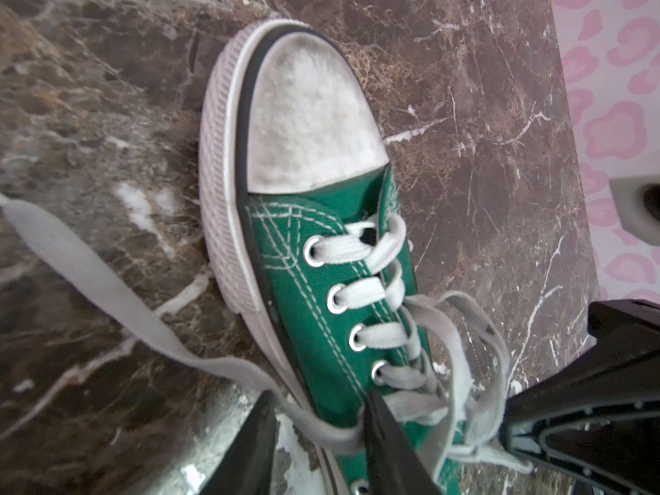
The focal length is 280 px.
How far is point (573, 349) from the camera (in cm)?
38.7
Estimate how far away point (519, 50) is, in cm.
34.1
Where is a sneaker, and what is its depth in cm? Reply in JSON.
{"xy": [305, 225], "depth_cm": 8.6}
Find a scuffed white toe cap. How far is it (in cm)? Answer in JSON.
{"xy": [316, 143], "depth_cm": 9.0}
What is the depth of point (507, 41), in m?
0.317
